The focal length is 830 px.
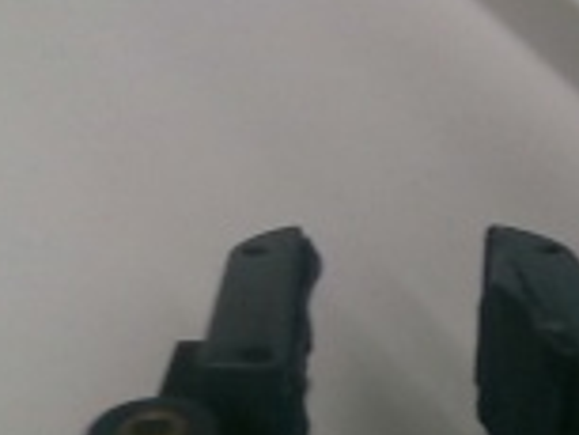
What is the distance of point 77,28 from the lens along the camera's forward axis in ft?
0.515

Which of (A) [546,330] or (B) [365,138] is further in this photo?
(B) [365,138]

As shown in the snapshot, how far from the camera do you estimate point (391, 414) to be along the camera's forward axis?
13.0cm

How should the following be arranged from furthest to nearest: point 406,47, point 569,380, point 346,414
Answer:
point 406,47 → point 346,414 → point 569,380

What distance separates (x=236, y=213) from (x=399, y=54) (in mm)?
42

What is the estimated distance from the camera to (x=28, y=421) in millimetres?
133

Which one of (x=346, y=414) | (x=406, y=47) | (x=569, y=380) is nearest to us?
(x=569, y=380)

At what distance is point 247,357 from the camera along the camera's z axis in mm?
76

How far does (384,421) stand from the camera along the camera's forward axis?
13.0 cm

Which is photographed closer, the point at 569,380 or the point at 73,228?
the point at 569,380

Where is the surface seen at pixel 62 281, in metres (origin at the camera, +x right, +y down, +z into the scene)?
(-0.038, 0.011, 0.140)

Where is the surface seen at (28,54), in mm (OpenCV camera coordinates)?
(-48, -30, 155)

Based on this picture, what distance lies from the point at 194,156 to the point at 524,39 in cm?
6.3

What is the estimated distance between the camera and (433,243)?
0.139 meters

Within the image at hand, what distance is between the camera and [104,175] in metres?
0.147

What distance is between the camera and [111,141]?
0.488 ft

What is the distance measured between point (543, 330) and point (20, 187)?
0.334ft

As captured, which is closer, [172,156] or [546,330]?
[546,330]

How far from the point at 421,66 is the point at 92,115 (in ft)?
0.198

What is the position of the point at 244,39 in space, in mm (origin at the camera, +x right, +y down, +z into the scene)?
(-8, -33, 154)

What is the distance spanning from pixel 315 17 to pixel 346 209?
39 millimetres

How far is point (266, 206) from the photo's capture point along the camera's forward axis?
14.4cm
